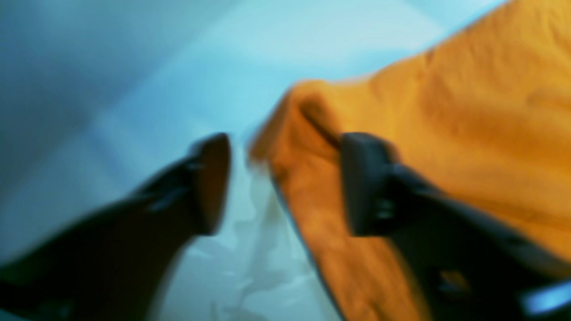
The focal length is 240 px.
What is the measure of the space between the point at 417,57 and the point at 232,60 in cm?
15.8

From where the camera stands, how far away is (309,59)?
211 millimetres

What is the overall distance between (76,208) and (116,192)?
0.117 ft

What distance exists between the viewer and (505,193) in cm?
18.5

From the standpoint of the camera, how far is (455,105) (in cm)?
19.1

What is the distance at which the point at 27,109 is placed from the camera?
0.221 metres

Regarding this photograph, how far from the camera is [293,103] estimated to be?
19.4 centimetres

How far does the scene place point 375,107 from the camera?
20.0cm

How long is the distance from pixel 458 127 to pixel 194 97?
0.725 ft

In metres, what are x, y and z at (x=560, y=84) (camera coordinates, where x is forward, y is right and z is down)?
(0.185, 0.212, -0.061)

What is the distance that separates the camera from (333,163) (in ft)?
0.628

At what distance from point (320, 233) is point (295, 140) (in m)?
0.077

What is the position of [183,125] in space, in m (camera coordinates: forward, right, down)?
(0.212, -0.093, -0.033)

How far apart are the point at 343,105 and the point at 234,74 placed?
0.100 metres

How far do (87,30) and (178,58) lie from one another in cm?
10.0

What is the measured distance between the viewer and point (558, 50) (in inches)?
7.59

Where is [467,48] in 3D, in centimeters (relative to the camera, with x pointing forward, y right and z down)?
(20.2, 15.0, -9.6)

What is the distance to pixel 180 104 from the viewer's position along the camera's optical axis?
0.214 m
